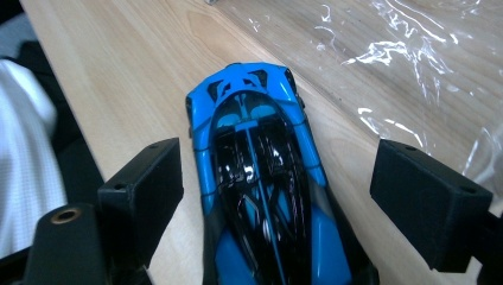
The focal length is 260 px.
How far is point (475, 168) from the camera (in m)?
0.14
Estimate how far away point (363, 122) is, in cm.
15.6
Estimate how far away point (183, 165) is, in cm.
16.3
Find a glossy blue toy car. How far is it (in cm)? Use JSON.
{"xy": [273, 245], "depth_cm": 10.5}
